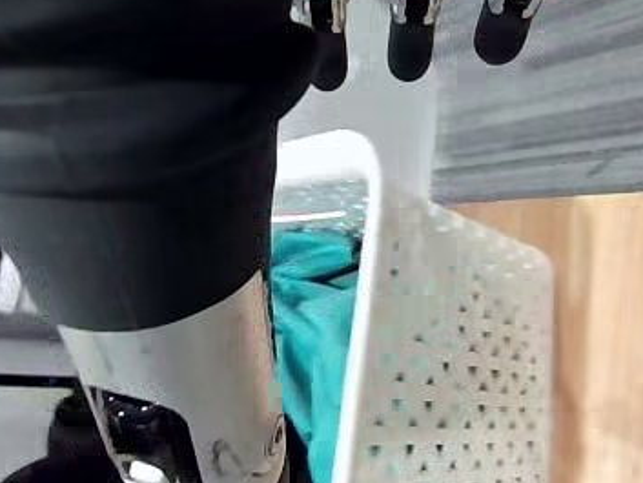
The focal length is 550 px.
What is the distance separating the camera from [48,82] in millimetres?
52

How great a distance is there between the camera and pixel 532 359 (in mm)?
328

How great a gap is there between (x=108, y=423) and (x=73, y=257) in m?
0.030

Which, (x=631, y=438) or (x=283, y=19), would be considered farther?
(x=631, y=438)

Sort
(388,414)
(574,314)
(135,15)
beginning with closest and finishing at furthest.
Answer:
(135,15), (388,414), (574,314)

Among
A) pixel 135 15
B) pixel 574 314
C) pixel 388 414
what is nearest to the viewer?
pixel 135 15

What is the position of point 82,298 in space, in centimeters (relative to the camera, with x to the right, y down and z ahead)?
(-2.9, 0.7, 6.7)

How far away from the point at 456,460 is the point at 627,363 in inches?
4.66

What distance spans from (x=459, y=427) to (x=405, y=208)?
0.110m

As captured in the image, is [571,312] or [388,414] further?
[571,312]

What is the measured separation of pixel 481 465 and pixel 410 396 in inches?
2.59

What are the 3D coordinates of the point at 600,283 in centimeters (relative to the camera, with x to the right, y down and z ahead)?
(16.6, 2.5, 33.0)

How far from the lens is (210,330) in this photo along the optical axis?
0.241ft

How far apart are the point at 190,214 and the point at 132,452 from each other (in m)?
0.042

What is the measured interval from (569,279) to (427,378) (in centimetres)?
13.7

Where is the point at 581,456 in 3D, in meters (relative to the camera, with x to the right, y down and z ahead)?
(0.147, 0.120, 0.319)

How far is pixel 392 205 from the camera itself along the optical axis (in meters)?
0.262

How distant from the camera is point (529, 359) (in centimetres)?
32.7

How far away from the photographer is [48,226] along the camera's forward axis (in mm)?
62

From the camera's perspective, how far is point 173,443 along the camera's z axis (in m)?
0.082

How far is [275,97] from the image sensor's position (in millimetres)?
61

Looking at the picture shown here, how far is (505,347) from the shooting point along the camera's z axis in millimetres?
312

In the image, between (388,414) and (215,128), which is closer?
(215,128)
